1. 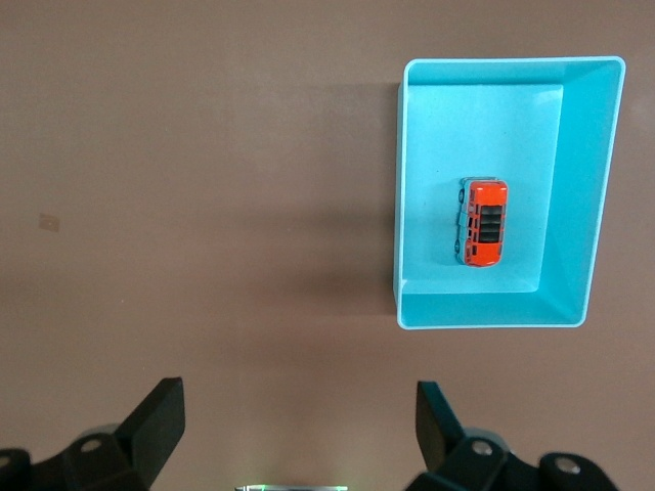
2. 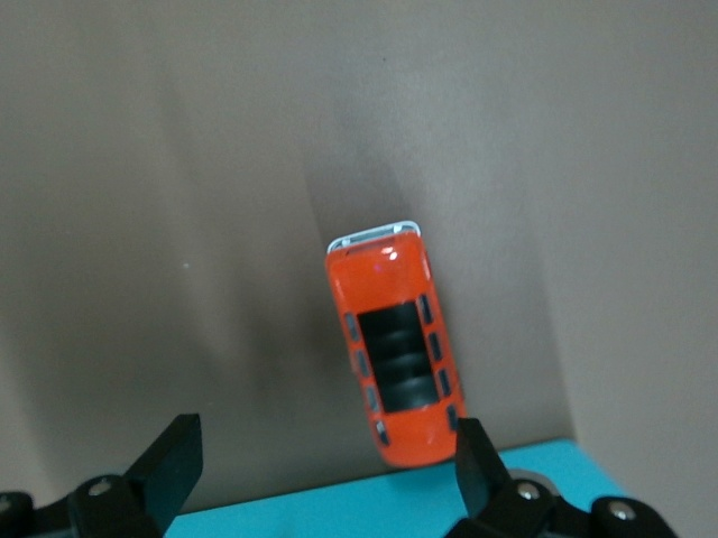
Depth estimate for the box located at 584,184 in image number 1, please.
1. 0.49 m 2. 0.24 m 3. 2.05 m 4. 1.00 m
1. 0.49 m
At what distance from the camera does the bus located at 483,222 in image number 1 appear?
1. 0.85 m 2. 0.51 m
2. 0.51 m
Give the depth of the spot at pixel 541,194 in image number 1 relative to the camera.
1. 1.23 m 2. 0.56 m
2. 0.56 m
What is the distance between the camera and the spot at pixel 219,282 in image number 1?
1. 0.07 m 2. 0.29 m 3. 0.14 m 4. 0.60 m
4. 0.60 m
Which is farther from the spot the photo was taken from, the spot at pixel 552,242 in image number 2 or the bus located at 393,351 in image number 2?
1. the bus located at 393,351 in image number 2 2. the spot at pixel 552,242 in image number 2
2. the spot at pixel 552,242 in image number 2
